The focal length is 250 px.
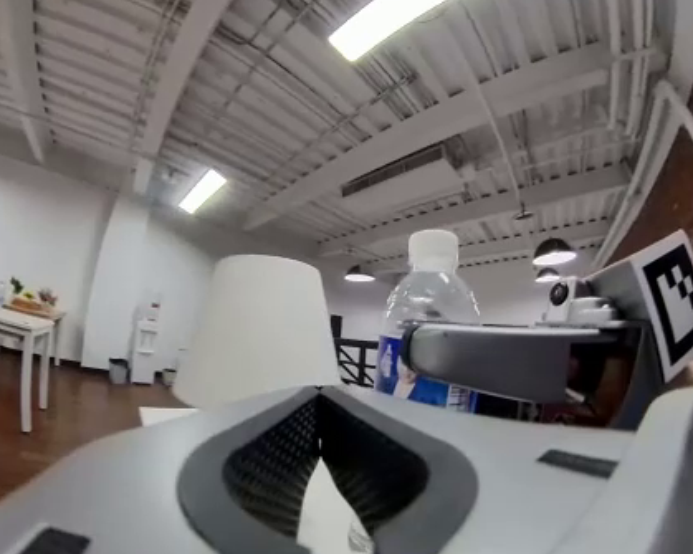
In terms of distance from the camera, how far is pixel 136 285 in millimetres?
2549

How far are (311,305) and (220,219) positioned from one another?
12.965 ft

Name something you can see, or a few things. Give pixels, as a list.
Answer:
- white cup (331,530)

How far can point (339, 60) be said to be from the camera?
1462 mm

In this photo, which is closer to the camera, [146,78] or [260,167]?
[146,78]

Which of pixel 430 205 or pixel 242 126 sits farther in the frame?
pixel 430 205

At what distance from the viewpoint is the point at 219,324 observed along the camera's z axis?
22.8 centimetres

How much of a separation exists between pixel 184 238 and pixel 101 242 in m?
1.155

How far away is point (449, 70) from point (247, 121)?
1.824m

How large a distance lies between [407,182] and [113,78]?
3.036 meters

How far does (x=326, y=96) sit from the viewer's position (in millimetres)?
1799

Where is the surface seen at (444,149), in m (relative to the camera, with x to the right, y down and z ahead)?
(0.941, -1.178, 2.140)

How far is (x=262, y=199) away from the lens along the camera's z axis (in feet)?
11.611

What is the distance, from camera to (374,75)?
1590 mm

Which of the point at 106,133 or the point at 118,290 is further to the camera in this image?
the point at 118,290

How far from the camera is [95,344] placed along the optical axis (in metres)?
2.071

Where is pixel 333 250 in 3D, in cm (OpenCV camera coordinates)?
(-25.0, -51.9, 483.3)

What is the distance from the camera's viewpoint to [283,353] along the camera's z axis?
0.756ft
